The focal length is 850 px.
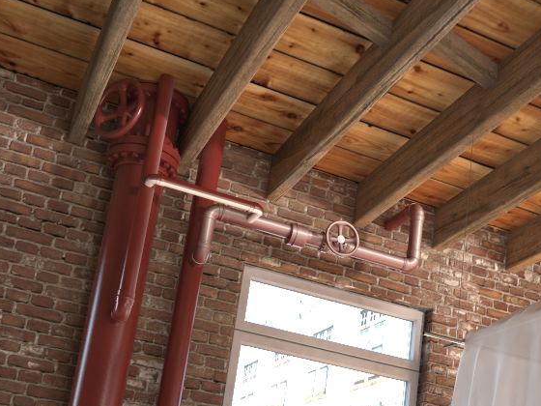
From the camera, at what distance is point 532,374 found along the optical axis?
327 centimetres

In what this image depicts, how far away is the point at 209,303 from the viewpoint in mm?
4822

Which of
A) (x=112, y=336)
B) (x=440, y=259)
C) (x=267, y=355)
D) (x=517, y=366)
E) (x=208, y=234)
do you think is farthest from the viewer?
(x=440, y=259)

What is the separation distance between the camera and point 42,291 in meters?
4.51

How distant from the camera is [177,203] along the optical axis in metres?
4.95

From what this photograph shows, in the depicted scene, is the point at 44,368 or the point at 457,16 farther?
the point at 44,368

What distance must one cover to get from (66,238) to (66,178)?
0.34 meters

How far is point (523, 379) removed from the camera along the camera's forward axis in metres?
3.32

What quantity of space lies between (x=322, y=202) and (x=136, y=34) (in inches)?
61.4

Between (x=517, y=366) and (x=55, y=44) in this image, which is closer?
(x=517, y=366)

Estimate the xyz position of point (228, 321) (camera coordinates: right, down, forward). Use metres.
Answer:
(-0.24, 0.67, 4.83)

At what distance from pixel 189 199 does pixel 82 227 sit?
64 cm

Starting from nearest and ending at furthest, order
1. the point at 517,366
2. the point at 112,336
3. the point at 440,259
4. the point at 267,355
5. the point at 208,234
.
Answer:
the point at 517,366 → the point at 112,336 → the point at 208,234 → the point at 267,355 → the point at 440,259

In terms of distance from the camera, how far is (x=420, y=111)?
15.3ft

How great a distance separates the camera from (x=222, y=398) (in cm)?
466

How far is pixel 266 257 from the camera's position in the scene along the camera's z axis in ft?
16.6

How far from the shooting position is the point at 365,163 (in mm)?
5221

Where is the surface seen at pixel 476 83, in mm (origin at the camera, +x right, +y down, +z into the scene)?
(1034, -595, 4360)

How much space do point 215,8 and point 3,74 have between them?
4.53 feet

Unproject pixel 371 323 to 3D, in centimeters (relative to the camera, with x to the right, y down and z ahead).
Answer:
(63, 75, 527)

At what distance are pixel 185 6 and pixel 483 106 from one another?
1.50 meters

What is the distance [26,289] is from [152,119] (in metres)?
1.09
